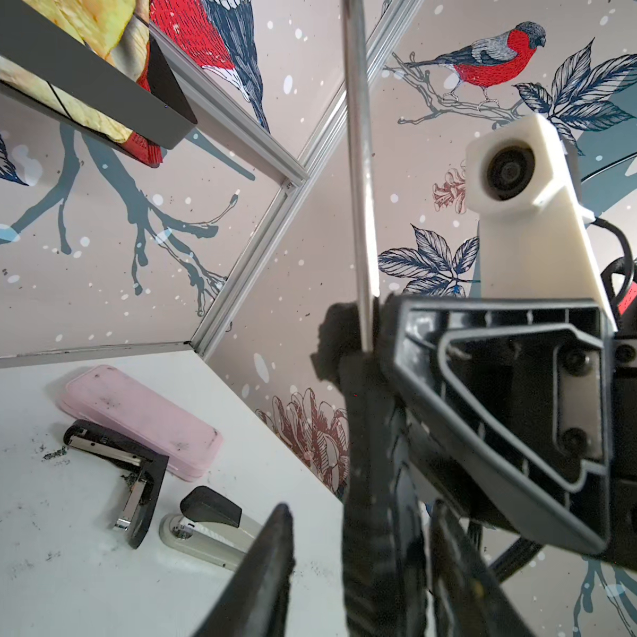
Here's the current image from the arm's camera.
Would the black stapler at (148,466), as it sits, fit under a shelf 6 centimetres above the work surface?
yes
